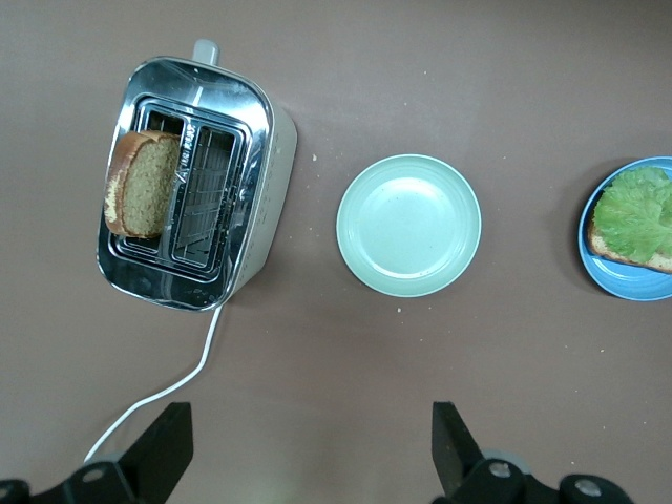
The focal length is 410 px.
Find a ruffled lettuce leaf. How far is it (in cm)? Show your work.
Pixel: (633, 209)
Edges: (632, 170), (632, 259)
Size in pixels = 259 - 170 = 89 px
Actual size ~ 12.2 cm
Depth = focal length * actual size / size in pixels = 410 * 12.2 / 89 = 56.2 cm
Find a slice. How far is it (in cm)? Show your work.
Pixel: (143, 165)
Edges: (127, 235), (151, 131)
Size in pixels = sqrt((151 - 127)**2 + (235 - 131)**2) = 107 px
Actual size ~ 10.2 cm
Depth = focal length * actual size / size in pixels = 410 * 10.2 / 107 = 39.1 cm
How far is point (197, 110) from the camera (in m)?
0.388
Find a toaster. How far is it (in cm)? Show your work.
Pixel: (236, 135)
Edges: (164, 304), (223, 69)
Size in pixels = sqrt((223 - 164)**2 + (304 - 69)**2) = 242 px
Actual size ~ 24.4 cm
Depth = focal length * actual size / size in pixels = 410 * 24.4 / 242 = 41.3 cm
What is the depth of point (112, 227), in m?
0.378
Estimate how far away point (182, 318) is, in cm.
62.4
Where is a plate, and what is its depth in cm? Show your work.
Pixel: (410, 212)
Edges: (337, 225), (480, 225)
Size in pixels = 480 - 337 = 143 px
Actual size ~ 19.7 cm
Depth = focal length * actual size / size in pixels = 410 * 19.7 / 143 = 56.5 cm
